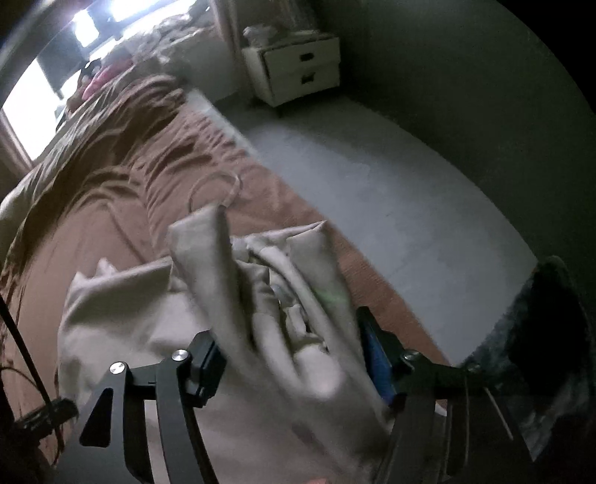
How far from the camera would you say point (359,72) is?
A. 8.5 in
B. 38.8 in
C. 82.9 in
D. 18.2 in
B
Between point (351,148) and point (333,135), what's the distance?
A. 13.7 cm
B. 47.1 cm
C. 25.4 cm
A
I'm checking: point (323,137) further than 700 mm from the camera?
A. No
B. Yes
B
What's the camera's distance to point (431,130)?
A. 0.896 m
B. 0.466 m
A
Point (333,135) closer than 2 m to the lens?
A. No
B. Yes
B
